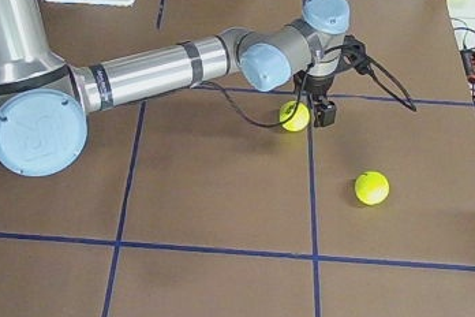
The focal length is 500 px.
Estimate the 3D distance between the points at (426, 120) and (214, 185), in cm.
52.8
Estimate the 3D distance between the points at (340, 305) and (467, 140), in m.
0.498
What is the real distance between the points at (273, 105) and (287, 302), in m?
0.452
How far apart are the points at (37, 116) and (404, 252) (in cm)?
77.2
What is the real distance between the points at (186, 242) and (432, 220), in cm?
51.3
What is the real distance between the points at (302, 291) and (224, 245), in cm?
17.4
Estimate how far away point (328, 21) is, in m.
0.796
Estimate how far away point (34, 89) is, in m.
0.612
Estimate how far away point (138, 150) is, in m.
1.144
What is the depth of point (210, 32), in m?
1.352
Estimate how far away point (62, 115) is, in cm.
62.8
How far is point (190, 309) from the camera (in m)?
0.952
